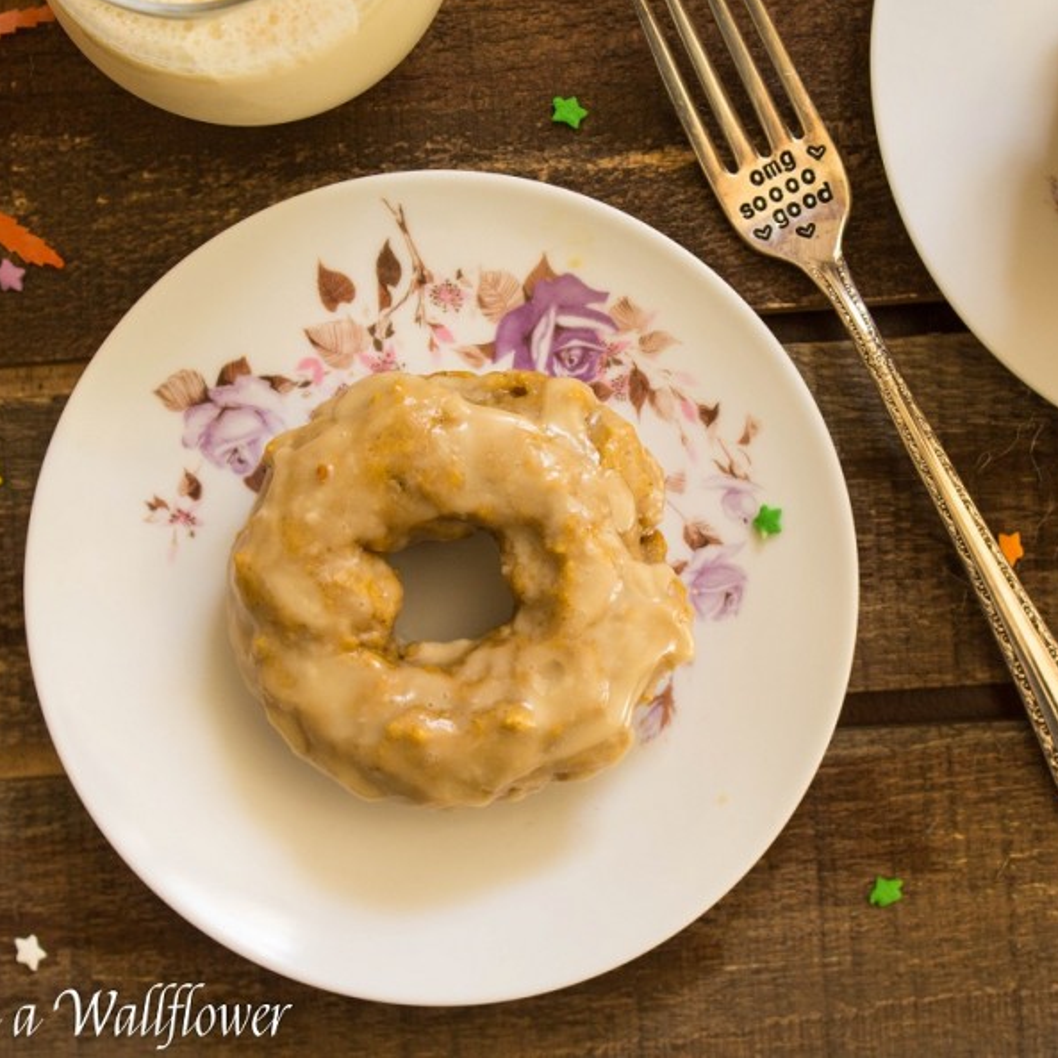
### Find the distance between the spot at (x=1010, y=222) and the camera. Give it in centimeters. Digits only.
37.3

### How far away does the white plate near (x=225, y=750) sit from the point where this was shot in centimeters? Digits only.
37.0

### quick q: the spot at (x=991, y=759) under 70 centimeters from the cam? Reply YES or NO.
YES

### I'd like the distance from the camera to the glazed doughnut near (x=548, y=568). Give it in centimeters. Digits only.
34.8

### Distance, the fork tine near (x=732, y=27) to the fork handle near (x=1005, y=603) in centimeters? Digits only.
11.7

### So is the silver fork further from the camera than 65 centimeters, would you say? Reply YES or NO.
NO

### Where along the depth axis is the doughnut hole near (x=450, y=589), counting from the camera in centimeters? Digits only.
37.2

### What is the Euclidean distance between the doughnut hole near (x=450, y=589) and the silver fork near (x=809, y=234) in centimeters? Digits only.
9.3

